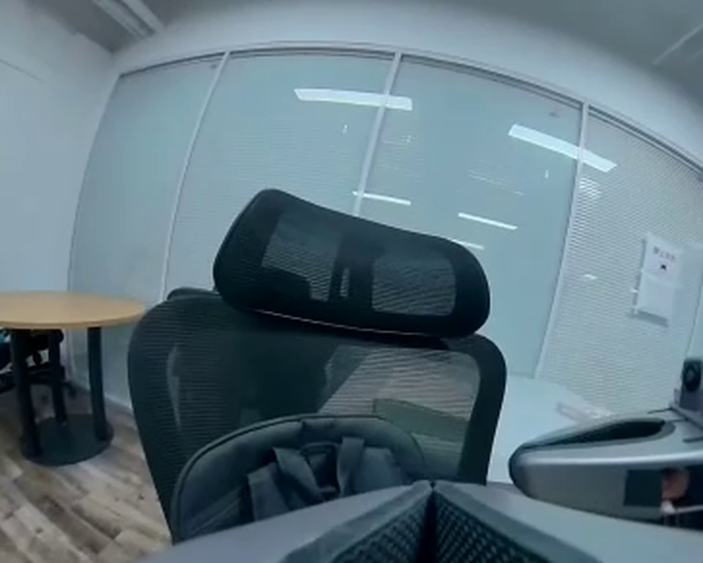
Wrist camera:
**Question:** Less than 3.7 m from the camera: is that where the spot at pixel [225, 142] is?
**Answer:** yes

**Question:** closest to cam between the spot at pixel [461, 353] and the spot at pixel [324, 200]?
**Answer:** the spot at pixel [461, 353]

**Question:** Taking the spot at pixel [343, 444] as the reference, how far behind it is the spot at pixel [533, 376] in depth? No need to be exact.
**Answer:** 0.9 m

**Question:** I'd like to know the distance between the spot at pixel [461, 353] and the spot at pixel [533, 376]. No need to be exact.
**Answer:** 1.1 m

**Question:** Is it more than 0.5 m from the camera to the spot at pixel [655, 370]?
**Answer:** yes

